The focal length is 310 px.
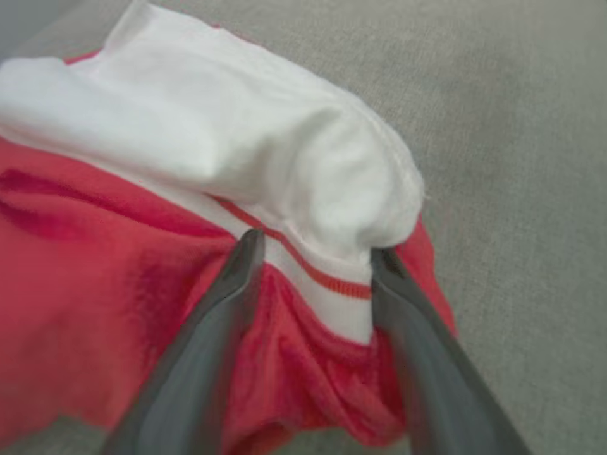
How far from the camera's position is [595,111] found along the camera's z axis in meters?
0.201

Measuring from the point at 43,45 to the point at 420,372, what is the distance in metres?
0.296

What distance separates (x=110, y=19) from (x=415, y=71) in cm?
22.5

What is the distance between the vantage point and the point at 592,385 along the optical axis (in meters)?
0.126

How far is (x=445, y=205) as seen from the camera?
0.154 metres

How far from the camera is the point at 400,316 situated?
0.078 metres

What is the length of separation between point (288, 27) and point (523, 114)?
0.168 meters

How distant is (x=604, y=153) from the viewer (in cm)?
18.5

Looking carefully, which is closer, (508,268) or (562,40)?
(508,268)

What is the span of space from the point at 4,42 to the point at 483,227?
351 mm

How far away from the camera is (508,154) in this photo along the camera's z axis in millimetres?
174

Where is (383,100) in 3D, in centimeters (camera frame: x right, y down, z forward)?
(4.8, -7.7, 18.2)

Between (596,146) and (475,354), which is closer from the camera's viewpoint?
(475,354)

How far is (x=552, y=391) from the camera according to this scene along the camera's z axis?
123 millimetres

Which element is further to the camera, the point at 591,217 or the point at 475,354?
the point at 591,217

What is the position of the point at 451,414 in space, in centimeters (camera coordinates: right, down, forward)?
(2.7, 3.5, 5.7)

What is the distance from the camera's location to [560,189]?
16.8 cm
